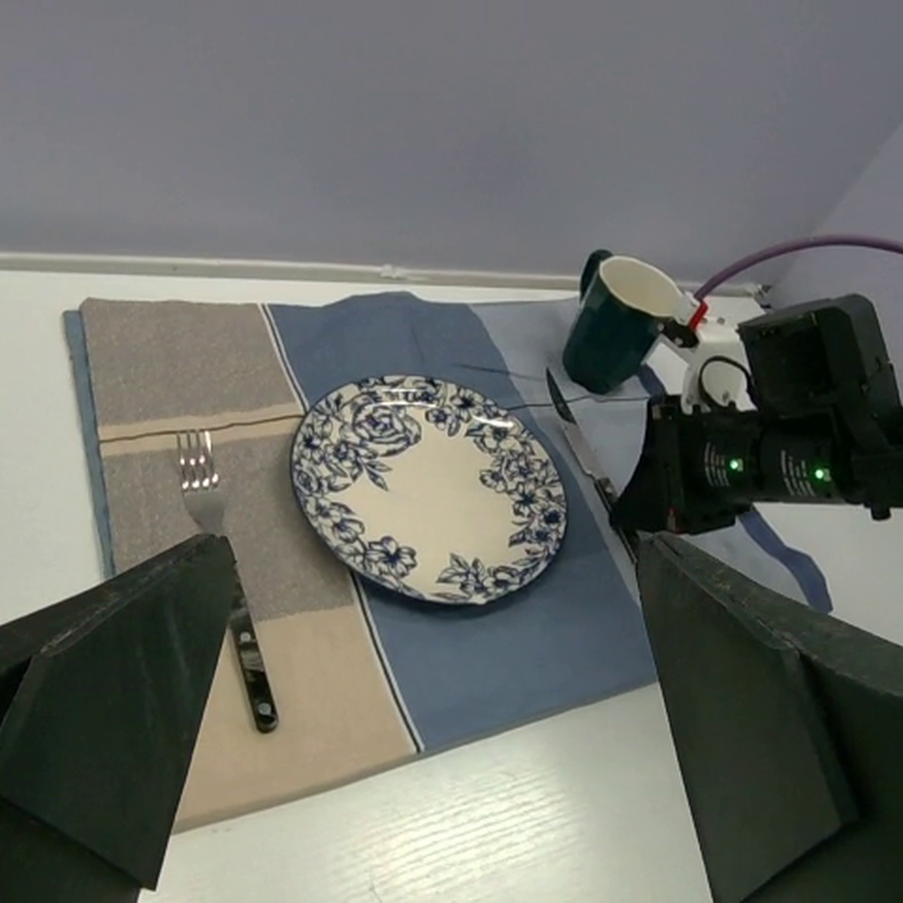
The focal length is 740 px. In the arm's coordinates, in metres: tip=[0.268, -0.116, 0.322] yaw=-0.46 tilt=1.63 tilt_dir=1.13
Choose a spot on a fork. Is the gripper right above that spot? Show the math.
Fork: at (202, 488)
Going straight down, the gripper lands at: (268, 897)
Error right in the picture ≈ -0.088 m
Error up in the picture ≈ 0.240 m
Picture right, in the arm's axes = (cos(yaw), sin(yaw)) = (cos(-0.46), sin(-0.46)) = (0.896, -0.444)
Picture up, in the arm's axes = (-sin(yaw), cos(yaw)) = (0.444, 0.896)
Move = error right · picture right + error up · picture up = -0.088 · (0.896, -0.444) + 0.240 · (0.444, 0.896) = (0.028, 0.254) m
Goal = tip + move = (0.268, -0.116) + (0.028, 0.254) = (0.296, 0.138) m
Distance to move = √(0.028² + 0.254²) = 0.256 m
Lined up (within 0.02 m)? 0.256 ≥ 0.02, so no
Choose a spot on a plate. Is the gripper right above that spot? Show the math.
Plate: at (427, 488)
Going straight down, the gripper lands at: (268, 897)
Error right in the picture ≈ 0.072 m
Error up in the picture ≈ 0.281 m
Picture right, in the arm's axes = (cos(yaw), sin(yaw)) = (cos(-0.46), sin(-0.46)) = (0.896, -0.444)
Picture up, in the arm's axes = (-sin(yaw), cos(yaw)) = (0.444, 0.896)
Move = error right · picture right + error up · picture up = 0.072 · (0.896, -0.444) + 0.281 · (0.444, 0.896) = (0.189, 0.220) m
Goal = tip + move = (0.268, -0.116) + (0.189, 0.220) = (0.457, 0.104) m
Distance to move = √(0.189² + 0.220²) = 0.290 m
Lined up (within 0.02 m)? 0.290 ≥ 0.02, so no
